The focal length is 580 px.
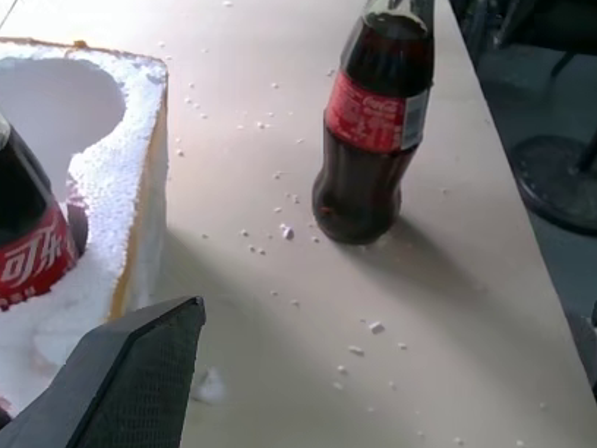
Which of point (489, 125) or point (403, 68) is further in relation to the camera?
point (489, 125)

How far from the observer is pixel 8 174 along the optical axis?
0.601 feet

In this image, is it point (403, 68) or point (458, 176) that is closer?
point (403, 68)

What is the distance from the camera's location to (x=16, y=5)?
0.51 m

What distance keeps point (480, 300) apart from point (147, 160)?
205 mm

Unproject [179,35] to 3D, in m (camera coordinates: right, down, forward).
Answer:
(-0.099, -0.157, 0.506)

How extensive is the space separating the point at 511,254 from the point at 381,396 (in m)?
0.14

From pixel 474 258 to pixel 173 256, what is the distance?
7.25 inches

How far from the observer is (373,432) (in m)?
0.27

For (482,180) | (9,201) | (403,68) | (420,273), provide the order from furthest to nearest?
1. (482,180)
2. (420,273)
3. (403,68)
4. (9,201)

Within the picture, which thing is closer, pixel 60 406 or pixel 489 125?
pixel 60 406

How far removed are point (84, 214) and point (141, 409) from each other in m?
0.16

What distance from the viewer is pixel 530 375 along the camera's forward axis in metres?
0.30

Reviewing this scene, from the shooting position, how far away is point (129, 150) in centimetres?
24.8

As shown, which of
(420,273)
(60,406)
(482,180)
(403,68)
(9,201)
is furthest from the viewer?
(482,180)

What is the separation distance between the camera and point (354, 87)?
29.3 cm

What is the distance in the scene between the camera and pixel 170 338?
3.46 inches

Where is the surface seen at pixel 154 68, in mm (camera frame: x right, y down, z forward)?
(-68, -73, 286)

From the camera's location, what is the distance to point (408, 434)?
269mm

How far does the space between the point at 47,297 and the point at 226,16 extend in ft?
1.32

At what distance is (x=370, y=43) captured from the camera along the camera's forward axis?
11.18 inches

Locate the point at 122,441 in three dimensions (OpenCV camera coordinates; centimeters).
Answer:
(-2.1, 2.6, 6.9)

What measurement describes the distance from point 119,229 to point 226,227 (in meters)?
0.14
